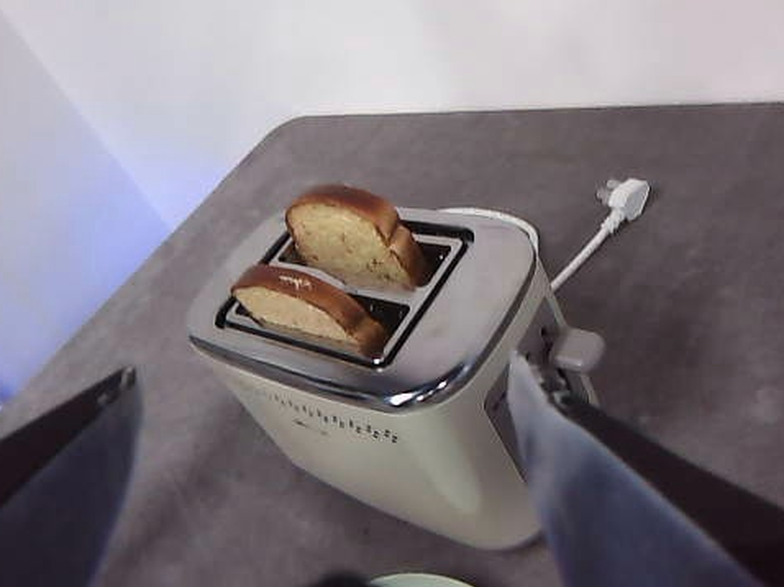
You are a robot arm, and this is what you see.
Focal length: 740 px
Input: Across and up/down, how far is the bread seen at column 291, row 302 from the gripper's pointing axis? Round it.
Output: You'd move 0.02 m left and 0.13 m down.
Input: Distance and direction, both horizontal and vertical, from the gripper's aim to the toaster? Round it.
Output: Slide 0.04 m right and 0.17 m down.
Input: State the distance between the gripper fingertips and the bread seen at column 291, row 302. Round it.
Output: Something like 0.32 m.
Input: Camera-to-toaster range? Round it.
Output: Looks like 0.42 m.
